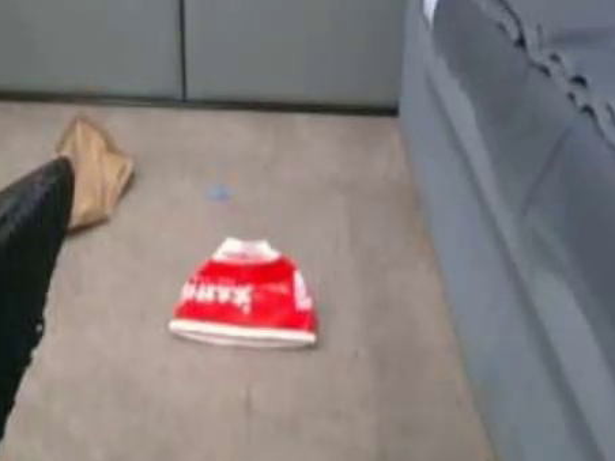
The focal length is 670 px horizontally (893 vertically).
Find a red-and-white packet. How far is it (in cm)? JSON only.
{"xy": [246, 299], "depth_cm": 80.7}
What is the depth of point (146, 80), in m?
1.29
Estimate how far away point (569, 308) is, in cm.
48.5
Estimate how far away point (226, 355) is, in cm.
76.3
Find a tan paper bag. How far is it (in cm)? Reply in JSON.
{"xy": [101, 167], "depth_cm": 103.2}
